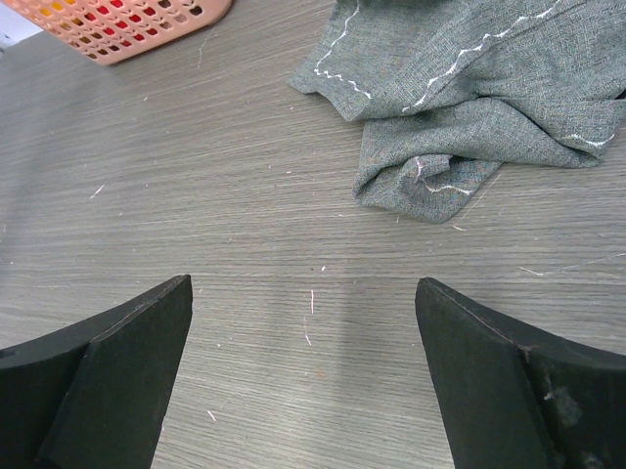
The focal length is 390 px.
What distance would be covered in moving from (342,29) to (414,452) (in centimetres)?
32.9

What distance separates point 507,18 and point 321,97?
0.495 ft

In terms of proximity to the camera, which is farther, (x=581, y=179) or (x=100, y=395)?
(x=581, y=179)

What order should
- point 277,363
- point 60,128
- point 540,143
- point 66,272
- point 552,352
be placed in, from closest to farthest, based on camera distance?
point 552,352
point 540,143
point 277,363
point 66,272
point 60,128

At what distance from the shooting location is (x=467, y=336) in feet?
0.334

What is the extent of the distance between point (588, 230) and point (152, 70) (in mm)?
474

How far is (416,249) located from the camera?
9.91 inches

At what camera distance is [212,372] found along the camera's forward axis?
29.4 centimetres

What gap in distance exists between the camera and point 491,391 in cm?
8.9

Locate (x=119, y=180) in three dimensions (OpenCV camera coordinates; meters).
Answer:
(-0.210, -0.065, 0.426)

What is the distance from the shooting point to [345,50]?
1.079 feet

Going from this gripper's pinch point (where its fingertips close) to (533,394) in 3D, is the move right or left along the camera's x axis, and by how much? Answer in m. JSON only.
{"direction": "right", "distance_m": 0.045}

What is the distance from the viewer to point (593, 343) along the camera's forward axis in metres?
0.195

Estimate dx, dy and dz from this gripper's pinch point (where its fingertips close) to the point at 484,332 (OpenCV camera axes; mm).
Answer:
(44, 5, -58)

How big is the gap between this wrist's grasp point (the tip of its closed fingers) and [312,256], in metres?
0.136

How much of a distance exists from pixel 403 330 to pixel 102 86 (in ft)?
1.658

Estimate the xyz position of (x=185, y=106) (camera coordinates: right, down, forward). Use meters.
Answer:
(-0.132, -0.144, 0.414)

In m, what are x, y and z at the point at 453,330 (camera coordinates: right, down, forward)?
(0.042, 0.027, 0.111)

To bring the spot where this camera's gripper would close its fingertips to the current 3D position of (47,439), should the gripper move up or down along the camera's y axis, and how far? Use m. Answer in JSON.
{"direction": "down", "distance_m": 0.018}

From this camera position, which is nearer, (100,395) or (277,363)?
(100,395)

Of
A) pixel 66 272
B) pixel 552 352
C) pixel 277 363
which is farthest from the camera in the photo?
pixel 66 272

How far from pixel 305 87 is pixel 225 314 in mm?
205

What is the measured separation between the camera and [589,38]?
0.210m

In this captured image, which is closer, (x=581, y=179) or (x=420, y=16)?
(x=581, y=179)

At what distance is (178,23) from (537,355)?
1.576 feet

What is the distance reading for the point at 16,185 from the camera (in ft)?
1.762

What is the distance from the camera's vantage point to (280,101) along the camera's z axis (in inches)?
13.81
